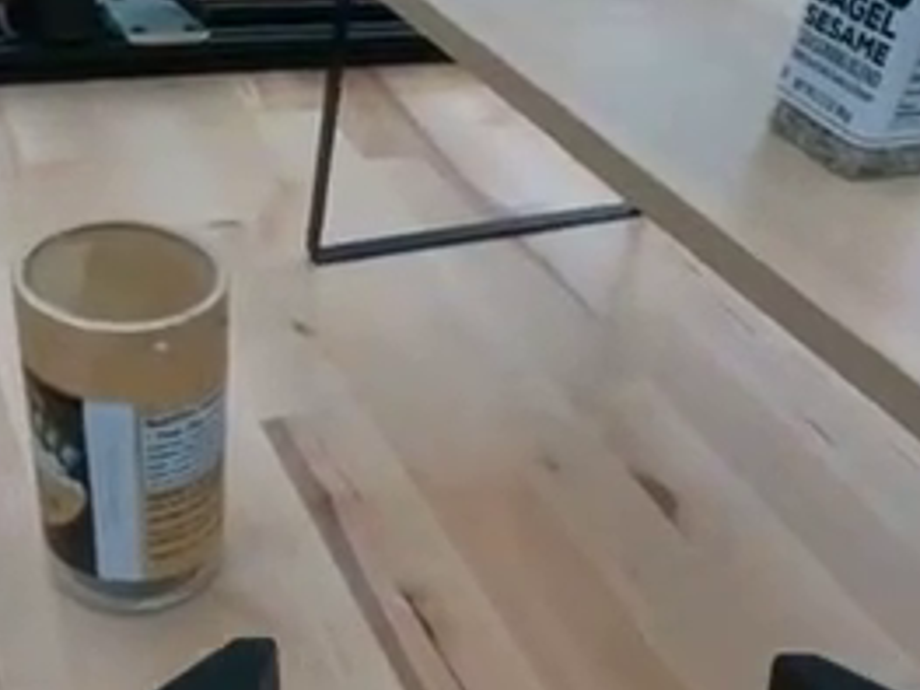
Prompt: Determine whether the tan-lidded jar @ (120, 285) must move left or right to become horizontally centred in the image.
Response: Right

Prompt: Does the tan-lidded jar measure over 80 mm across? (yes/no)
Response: No

